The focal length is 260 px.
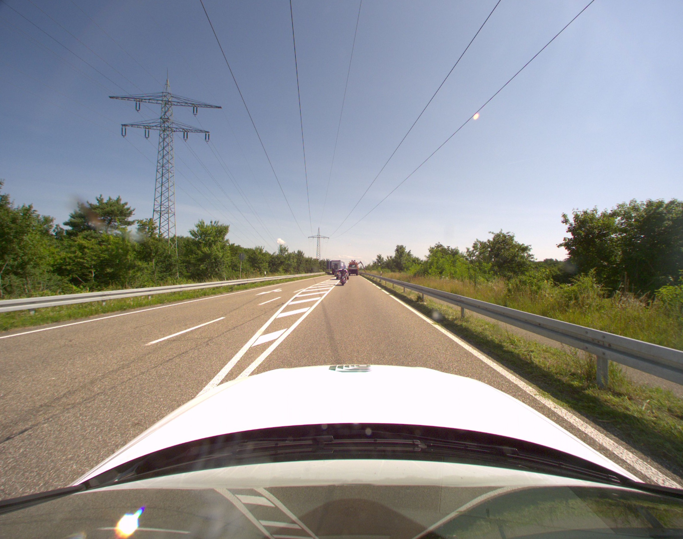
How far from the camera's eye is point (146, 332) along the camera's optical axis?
20.8 ft

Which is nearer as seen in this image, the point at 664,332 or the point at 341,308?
the point at 664,332

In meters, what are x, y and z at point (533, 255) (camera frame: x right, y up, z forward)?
(17.72, 1.19, 24.17)

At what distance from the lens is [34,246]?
12930mm

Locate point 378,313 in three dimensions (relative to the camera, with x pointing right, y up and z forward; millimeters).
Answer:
(1085, -1516, 8618)

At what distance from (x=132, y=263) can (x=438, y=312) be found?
894 inches

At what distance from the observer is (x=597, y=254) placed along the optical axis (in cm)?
1765

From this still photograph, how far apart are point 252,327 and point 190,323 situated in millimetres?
2054

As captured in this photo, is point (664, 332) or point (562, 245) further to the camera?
point (562, 245)

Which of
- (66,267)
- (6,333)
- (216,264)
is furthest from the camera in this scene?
(216,264)

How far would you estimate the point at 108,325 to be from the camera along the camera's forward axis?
7.13 m

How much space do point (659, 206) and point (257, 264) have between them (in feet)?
138

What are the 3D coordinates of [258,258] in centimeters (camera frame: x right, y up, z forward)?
(-1419, 153, 4151)

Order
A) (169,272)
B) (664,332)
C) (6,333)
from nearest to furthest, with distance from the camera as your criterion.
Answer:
(664,332) < (6,333) < (169,272)

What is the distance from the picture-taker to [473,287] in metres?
13.0

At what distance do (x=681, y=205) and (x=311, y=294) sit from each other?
18526 millimetres

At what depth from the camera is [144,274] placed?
20400 mm

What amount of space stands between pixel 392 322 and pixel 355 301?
4.71 meters

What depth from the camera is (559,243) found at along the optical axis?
62.5 feet

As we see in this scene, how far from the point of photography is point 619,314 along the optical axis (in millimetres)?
6303

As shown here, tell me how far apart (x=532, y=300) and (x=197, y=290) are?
681 inches

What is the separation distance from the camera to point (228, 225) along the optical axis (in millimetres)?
23694

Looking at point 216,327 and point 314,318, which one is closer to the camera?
point 216,327
